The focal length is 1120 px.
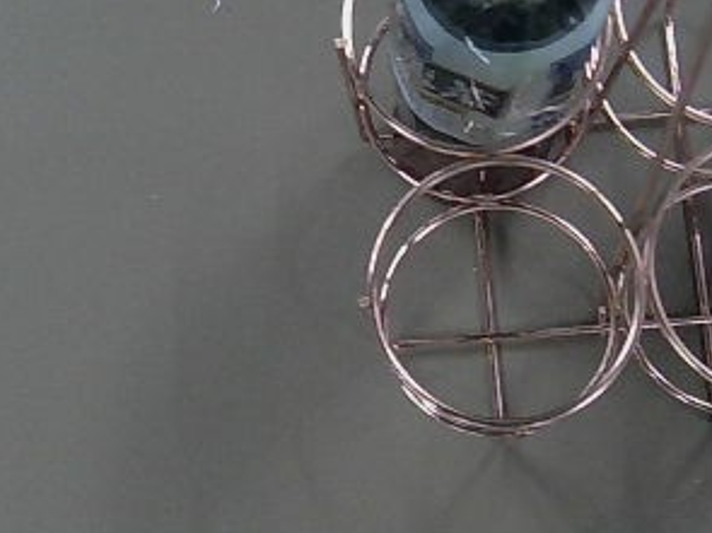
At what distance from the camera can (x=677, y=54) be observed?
50.4 cm

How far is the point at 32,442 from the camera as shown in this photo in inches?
18.76

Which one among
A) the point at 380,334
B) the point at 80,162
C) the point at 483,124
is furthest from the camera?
the point at 80,162

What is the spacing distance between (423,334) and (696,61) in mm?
172

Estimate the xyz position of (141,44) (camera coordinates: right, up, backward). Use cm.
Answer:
(-9.6, 9.9, -51.5)

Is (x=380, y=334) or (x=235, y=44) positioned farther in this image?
(x=235, y=44)

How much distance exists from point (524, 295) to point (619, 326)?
42 mm

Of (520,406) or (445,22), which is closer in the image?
(445,22)

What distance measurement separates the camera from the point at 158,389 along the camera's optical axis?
1.573 ft

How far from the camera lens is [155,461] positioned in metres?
0.473

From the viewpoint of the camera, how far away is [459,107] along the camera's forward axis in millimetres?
394

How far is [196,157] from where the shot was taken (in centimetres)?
50.2

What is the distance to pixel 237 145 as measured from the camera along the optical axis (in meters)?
0.503

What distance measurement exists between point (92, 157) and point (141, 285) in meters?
0.062

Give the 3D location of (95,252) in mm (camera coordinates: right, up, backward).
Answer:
(-114, 6, -494)

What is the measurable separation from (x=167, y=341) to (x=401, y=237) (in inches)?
4.36

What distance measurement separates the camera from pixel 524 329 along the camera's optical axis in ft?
1.572

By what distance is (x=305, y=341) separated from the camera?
0.482 metres

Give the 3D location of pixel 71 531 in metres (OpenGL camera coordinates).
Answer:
(-0.120, -0.112, -0.467)

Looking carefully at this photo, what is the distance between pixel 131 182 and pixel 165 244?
3.3cm

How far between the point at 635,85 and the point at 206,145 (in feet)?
0.629

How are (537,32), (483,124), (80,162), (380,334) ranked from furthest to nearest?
(80,162), (380,334), (483,124), (537,32)
